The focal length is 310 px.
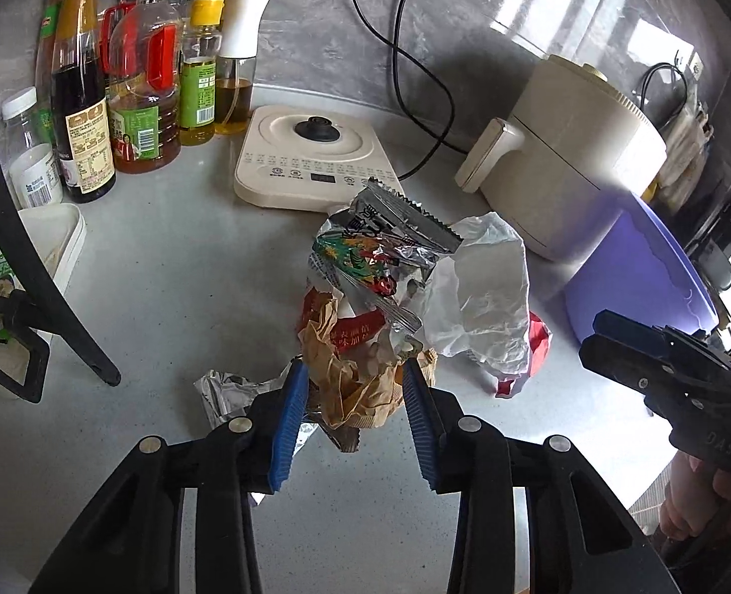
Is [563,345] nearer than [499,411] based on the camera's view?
No

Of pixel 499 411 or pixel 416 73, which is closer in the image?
pixel 499 411

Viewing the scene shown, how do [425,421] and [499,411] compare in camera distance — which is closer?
[425,421]

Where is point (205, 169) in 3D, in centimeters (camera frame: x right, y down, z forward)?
(-17.0, -13.6, 28.1)

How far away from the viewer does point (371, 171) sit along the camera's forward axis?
313 mm

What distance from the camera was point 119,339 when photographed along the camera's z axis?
0.157 metres

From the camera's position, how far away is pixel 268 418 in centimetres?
8.6

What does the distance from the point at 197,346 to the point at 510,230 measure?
0.200m

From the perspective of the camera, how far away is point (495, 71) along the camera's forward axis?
1.185 feet

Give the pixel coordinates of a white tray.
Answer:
[52,239]

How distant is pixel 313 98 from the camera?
0.375 m

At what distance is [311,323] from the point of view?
16.2 cm

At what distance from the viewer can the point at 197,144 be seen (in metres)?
0.303

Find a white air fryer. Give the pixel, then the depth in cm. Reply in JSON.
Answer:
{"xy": [580, 144], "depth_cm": 25.7}

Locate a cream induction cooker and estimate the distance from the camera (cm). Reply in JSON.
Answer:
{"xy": [313, 169], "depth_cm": 28.7}

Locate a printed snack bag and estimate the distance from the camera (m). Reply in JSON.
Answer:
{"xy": [379, 249], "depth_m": 0.181}

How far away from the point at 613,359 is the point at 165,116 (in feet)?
1.309

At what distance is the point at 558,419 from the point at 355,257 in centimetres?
23.7

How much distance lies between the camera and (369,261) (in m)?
0.185

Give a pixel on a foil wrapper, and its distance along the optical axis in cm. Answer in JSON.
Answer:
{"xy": [228, 390], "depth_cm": 15.3}

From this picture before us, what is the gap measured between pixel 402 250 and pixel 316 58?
13.88 inches

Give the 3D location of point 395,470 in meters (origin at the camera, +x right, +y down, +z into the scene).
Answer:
(0.020, 0.108, 0.171)

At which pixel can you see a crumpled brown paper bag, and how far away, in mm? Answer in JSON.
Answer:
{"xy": [359, 390], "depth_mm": 138}
